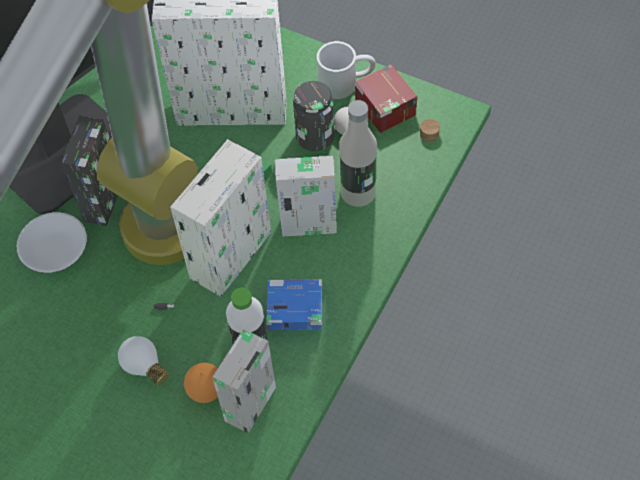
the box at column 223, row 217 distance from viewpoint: 1.64 metres
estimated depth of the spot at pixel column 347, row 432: 2.63 metres
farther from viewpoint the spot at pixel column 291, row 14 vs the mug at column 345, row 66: the spot at pixel column 291, row 14
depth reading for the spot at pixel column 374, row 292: 1.78 metres
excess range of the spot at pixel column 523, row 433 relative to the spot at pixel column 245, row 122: 0.66 metres
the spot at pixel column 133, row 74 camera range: 1.47 metres
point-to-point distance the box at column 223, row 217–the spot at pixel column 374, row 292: 0.29 metres
